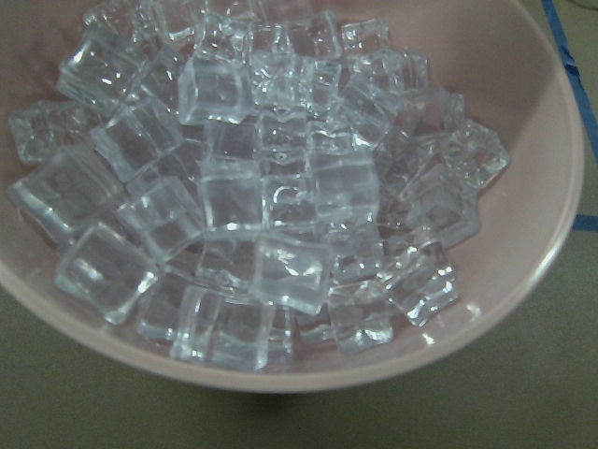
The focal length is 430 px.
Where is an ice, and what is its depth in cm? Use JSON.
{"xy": [103, 270], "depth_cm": 13.1}
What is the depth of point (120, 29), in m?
0.183
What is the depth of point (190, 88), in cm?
17.6
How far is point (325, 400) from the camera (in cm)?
18.7
